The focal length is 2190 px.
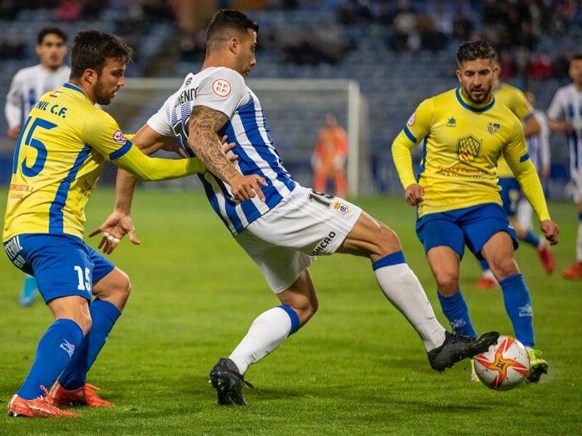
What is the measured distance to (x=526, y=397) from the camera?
13025mm

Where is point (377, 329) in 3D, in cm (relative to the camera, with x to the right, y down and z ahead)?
(75, 96, 1882)

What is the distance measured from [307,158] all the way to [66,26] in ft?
43.0

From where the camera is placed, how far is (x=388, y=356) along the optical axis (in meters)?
16.1

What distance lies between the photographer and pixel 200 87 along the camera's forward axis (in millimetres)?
11661

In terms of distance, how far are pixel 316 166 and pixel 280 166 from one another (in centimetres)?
4700

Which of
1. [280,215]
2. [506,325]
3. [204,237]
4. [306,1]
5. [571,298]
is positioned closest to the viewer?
[280,215]

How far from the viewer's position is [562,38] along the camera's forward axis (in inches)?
2484

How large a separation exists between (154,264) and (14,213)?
1725cm

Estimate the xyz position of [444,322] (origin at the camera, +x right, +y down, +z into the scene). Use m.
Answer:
(1.35, 0.92, 19.26)

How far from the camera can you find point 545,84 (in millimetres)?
61234

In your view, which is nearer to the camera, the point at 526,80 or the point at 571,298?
the point at 571,298

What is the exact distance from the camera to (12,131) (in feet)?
70.9

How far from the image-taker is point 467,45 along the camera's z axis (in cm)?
1478

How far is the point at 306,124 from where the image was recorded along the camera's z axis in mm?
62598

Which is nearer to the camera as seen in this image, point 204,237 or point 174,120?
point 174,120

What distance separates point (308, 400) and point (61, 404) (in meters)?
1.46

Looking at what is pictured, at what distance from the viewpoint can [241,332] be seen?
18.2 m

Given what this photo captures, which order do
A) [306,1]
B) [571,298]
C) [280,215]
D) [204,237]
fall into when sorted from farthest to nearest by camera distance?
[306,1]
[204,237]
[571,298]
[280,215]

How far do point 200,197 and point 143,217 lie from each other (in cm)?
1455

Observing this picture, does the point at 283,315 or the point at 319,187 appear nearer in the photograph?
the point at 283,315

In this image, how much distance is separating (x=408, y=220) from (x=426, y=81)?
22.7m

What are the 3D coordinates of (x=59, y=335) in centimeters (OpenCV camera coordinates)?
(-115, 59, 1087)
